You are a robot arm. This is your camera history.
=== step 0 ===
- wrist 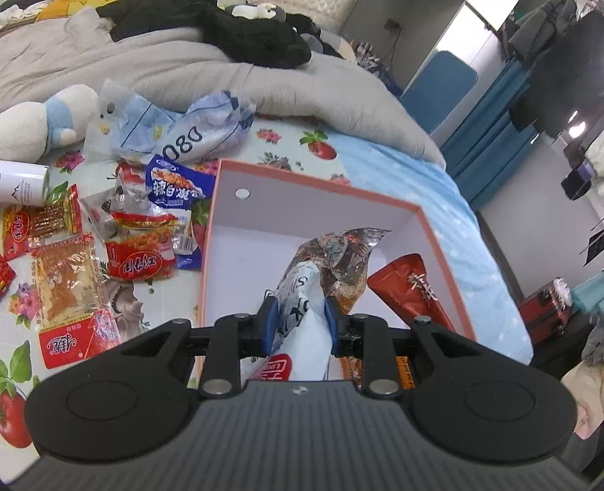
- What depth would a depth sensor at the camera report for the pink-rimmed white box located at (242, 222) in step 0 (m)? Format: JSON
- {"value_m": 0.390}
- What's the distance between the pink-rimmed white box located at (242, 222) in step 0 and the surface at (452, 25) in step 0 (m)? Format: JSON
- {"value_m": 1.763}
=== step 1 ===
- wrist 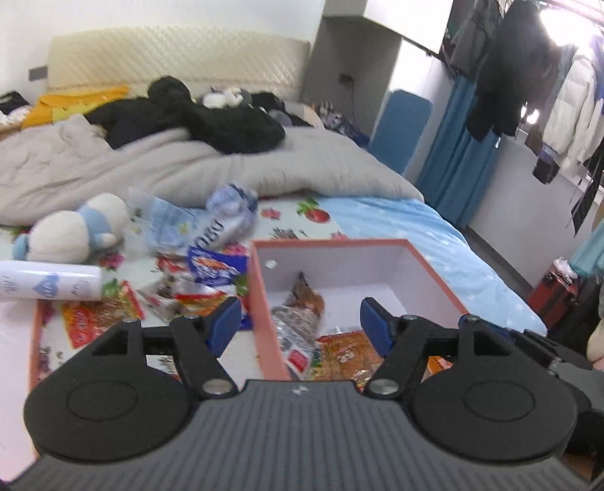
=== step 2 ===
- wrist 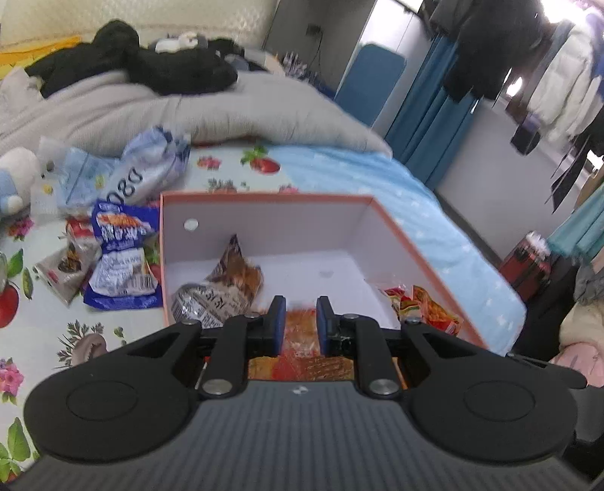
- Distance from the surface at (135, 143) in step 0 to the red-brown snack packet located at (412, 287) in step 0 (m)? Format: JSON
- {"value_m": 0.446}
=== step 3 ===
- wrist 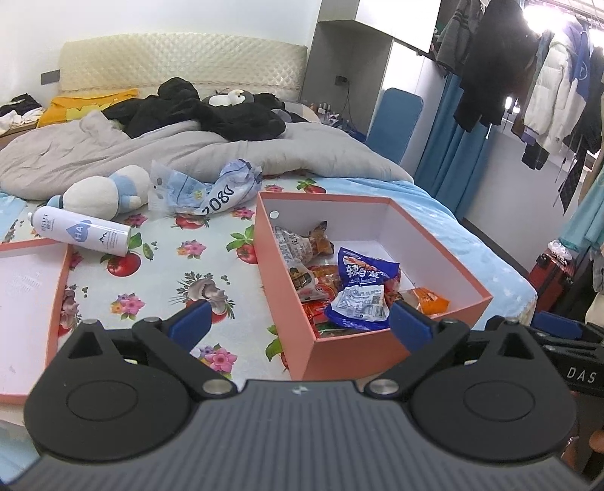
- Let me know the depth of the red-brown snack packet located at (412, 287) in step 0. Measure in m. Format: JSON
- {"value_m": 0.222}
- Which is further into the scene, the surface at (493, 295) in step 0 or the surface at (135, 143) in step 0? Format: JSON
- {"value": "surface at (493, 295) in step 0"}
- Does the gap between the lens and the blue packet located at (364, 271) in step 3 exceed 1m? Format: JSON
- {"value": false}
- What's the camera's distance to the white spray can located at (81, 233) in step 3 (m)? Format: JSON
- {"value_m": 0.388}
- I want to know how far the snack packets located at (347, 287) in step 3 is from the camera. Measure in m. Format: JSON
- {"value_m": 0.439}
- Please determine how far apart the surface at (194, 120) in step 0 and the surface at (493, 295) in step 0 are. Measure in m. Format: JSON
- {"value_m": 0.732}
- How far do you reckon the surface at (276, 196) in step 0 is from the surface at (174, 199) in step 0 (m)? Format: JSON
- {"value_m": 0.136}
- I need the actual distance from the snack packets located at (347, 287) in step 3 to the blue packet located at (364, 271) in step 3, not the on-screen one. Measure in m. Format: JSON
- {"value_m": 0.040}
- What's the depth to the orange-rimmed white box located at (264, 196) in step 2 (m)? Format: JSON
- {"value_m": 0.345}
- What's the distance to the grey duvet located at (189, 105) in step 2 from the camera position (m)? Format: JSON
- {"value_m": 0.546}
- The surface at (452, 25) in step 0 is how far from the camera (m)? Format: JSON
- {"value_m": 1.148}
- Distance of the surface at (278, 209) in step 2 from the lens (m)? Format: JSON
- {"value_m": 0.367}
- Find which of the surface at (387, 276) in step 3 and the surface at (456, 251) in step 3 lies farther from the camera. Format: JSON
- {"value": "surface at (456, 251) in step 3"}
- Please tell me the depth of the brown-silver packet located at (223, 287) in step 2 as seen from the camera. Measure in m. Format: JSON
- {"value_m": 0.298}
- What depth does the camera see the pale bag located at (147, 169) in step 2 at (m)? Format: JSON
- {"value_m": 0.389}
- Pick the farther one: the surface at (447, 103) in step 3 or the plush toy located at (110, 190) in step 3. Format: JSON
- {"value": "surface at (447, 103) in step 3"}
